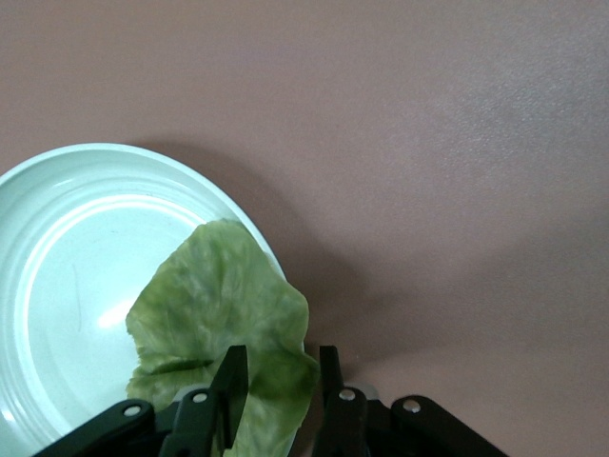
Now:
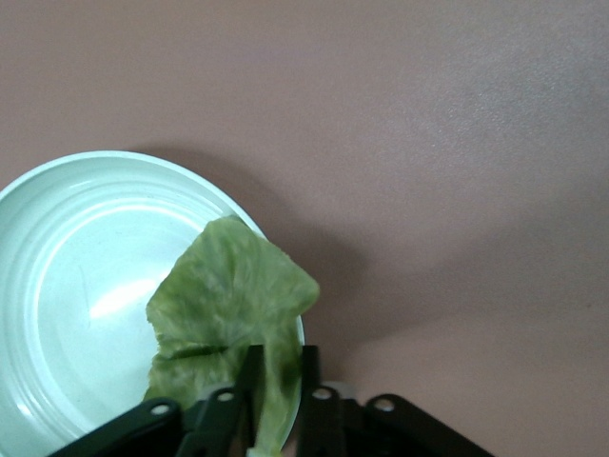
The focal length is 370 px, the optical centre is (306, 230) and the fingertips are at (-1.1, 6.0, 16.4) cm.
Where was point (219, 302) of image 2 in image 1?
[205, 312]
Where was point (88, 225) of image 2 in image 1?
[84, 222]
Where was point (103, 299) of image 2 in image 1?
[95, 301]
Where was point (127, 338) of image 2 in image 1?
[117, 344]
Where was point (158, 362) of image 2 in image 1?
[138, 376]
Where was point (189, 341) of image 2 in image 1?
[172, 355]
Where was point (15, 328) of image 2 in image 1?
[4, 328]
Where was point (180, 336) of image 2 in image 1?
[162, 350]
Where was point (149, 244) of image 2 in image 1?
[146, 245]
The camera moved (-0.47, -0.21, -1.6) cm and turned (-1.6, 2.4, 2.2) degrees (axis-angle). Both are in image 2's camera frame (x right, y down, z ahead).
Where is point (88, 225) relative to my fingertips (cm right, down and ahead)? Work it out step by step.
In image 1: (84, 222)
Lens distortion: small
With the camera's turn undone = (84, 222) rotated by (1.6, -2.4, -2.2) degrees = (62, 220)
Parallax in x = 62 - 88 = -26 px
Pixels from centre = 62 - 306 = -244 px
Depth = (focal length · move right - pixels from centre · move ahead) / parallax = (370 · (-0.47) - (-244) · (-1.6)) / (-26) = (-173.9 - 390.4) / (-26) = -564.3 / (-26) = 21.7 cm
Right of the camera = (x - centre x) · depth / focal length = (88 - 306) · 21.7 / 370 = -12.8 cm
Down from the camera = (y - centre y) · depth / focal length = (225 - 230) · 21.7 / 370 = -0.3 cm
Offset = (right, down, depth) - fingertips = (-12.8, -0.3, 21.7) - (-1.1, 6.0, 16.4) = (-11.7, -6.3, 5.3) cm
Is that point where the fingertips would close? no
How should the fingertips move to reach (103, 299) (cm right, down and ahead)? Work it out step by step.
In image 1: (95, 301)
Lens distortion: small
With the camera's turn undone = (95, 301) rotated by (1.6, -2.4, -2.2) degrees = (78, 300)
Parallax in x = 78 - 103 = -25 px
Pixels from centre = 78 - 306 = -228 px
Depth = (focal length · move right - pixels from centre · move ahead) / parallax = (370 · (-0.47) - (-228) · (-1.6)) / (-25) = (-173.9 - 364.8) / (-25) = -538.7 / (-25) = 21.5 cm
Right of the camera ≈ -11.9 cm
Down from the camera ≈ 4.1 cm
Offset = (right, down, depth) - fingertips = (-11.9, 4.1, 21.5) - (-1.1, 6.0, 16.4) = (-10.8, -1.9, 5.1) cm
Is that point where the fingertips would close? no
